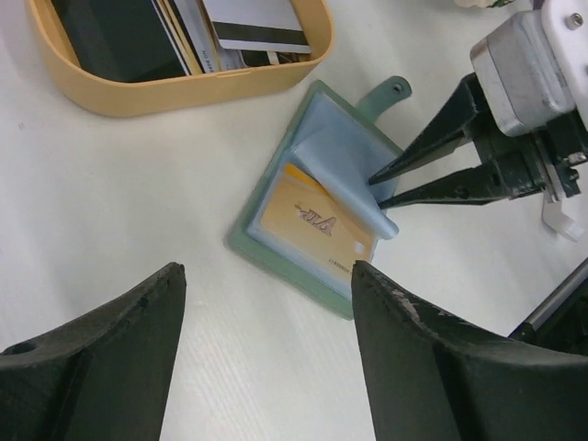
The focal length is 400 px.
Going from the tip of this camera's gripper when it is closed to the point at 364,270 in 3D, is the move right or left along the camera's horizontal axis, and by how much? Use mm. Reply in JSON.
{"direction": "right", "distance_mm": 33}

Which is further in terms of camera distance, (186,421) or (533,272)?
(533,272)

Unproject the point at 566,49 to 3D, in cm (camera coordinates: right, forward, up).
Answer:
(9.8, 14.7, 6.2)

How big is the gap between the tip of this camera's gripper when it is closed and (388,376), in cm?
6.1

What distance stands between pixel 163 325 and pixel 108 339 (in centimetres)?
3.7

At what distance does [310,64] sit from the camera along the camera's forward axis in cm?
26.3

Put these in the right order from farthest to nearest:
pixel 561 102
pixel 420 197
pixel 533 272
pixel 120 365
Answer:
1. pixel 533 272
2. pixel 420 197
3. pixel 561 102
4. pixel 120 365

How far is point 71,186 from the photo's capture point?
0.212 m

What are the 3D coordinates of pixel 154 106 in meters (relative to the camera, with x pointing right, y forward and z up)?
(-0.083, 0.231, 0.068)

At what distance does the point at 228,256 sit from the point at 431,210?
0.193m

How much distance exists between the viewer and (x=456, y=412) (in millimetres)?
66

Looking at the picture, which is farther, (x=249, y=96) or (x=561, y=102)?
(x=249, y=96)

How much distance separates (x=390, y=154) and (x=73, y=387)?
30.2 cm

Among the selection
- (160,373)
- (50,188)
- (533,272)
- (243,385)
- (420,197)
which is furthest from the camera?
(533,272)

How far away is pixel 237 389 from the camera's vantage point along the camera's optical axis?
232 millimetres

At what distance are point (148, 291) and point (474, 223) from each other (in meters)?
0.340

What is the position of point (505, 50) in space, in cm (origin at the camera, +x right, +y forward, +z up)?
(8.3, 15.9, 6.7)

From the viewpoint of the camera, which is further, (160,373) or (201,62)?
(201,62)

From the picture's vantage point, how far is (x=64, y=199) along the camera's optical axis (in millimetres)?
209

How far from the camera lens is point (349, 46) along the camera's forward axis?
0.350 m

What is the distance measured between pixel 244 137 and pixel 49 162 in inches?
4.81

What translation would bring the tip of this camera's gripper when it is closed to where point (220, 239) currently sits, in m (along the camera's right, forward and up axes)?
(-0.037, 0.099, 0.007)

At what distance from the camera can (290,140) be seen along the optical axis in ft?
0.943

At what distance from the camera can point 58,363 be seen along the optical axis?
60 mm

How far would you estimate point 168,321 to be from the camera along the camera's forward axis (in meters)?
0.119

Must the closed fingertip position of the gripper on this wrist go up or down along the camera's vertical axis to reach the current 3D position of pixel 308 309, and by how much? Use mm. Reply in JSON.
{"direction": "down", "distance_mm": 40}

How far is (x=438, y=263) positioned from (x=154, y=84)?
0.854ft
